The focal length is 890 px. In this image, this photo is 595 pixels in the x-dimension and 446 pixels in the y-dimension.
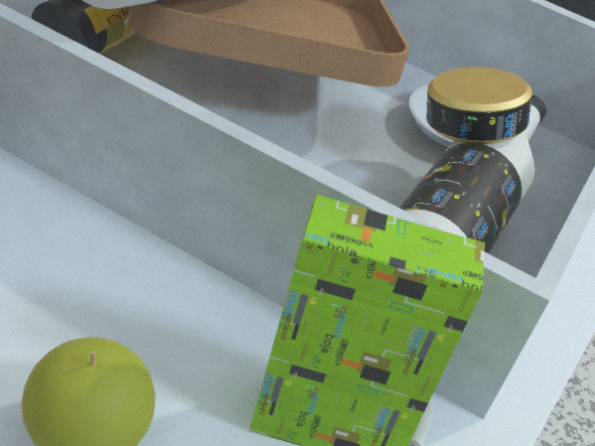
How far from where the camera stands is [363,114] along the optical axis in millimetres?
850

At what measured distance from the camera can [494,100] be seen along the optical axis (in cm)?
70.0

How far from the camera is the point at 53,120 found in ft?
2.187

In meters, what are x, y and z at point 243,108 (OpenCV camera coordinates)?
(-0.049, -0.105, 0.817)

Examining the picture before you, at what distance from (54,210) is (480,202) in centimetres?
31.9

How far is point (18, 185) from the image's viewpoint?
687mm

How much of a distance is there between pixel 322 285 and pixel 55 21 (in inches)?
17.17

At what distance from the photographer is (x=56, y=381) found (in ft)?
1.594

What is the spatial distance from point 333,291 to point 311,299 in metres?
0.014

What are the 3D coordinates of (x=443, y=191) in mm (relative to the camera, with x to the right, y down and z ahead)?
(109, -24, 659)

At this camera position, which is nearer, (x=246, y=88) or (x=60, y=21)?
(x=60, y=21)

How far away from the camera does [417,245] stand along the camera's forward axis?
46.7cm

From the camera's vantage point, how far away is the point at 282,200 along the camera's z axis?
593mm

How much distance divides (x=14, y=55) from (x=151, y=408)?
0.293 m

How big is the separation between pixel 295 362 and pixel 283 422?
5.7 centimetres

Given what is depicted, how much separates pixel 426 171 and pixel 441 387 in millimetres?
250

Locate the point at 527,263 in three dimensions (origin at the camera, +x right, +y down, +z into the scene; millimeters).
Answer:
(191, 34, 734)

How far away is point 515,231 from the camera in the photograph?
0.762m

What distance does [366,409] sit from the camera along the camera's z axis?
52.7 centimetres
